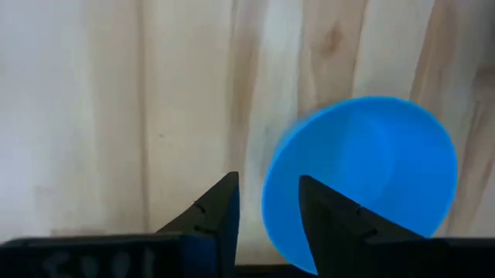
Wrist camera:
To grasp the blue bowl near <372, 146>, the jaws have to slide right.
Projected onto the approach axis, the distance from the fingertips to the blue bowl near <372, 146> comes to 80 mm.
